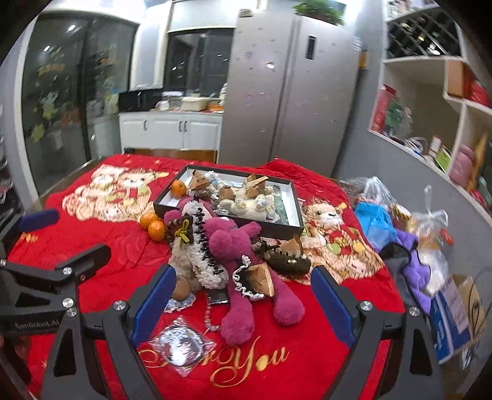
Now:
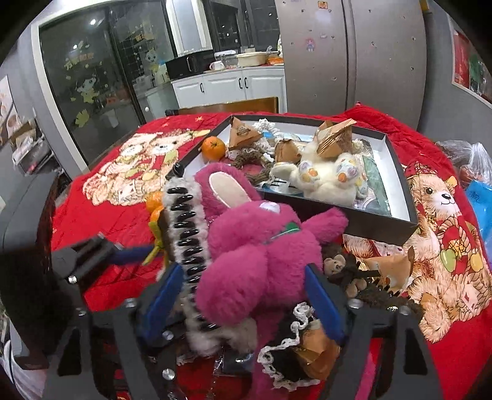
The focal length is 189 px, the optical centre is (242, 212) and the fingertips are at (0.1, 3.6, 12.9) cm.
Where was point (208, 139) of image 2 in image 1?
[176, 181]
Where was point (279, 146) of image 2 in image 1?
[222, 190]
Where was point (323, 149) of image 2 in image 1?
[248, 192]
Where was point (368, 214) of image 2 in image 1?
[272, 223]
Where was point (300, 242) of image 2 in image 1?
[239, 230]
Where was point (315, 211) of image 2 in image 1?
[245, 222]
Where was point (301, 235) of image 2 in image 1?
[240, 231]
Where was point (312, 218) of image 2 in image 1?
[243, 225]
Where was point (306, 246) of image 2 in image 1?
[243, 235]
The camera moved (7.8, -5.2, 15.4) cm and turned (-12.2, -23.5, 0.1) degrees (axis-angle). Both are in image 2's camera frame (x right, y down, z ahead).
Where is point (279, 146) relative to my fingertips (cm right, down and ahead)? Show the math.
Same point in image 1: (222, 190)
Lens distortion: too large to triangulate
Depth by eye ≈ 24.7 cm
Right of the camera ≈ 5.1 cm
Down from the camera ≈ -9.1 cm
Offset = (right, down, depth) − fingertips = (5.1, -9.1, 24.7) − (0.1, 3.6, 12.9) = (5.0, -12.7, 11.8) cm
Between the fingers? no
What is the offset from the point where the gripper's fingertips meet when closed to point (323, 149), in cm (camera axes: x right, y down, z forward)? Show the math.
Same point in image 1: (248, 192)
Lens distortion: too large to triangulate
Depth by eye ≈ 17.9 cm
Right of the camera ≈ 8.5 cm
Down from the camera ≈ -6.7 cm
Offset = (right, down, depth) − fingertips = (8.5, -6.7, 17.9) − (0.1, 3.6, 12.9) = (8.4, -10.3, 5.0) cm
Between the fingers? no
